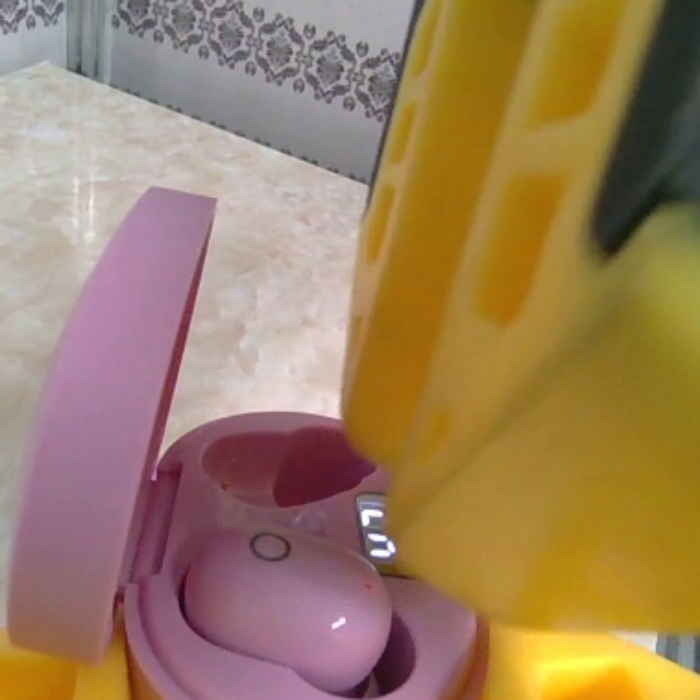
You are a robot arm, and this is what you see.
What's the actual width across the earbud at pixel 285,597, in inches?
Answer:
0.5 inches
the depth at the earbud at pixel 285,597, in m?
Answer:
0.069 meters
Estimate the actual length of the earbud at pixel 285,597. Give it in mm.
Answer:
21 millimeters
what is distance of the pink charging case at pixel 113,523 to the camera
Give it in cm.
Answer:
5.9 centimeters
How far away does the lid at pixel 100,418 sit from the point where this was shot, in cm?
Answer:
5.7 centimeters
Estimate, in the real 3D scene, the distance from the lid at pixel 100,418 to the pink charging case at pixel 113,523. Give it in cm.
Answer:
0.9 centimeters
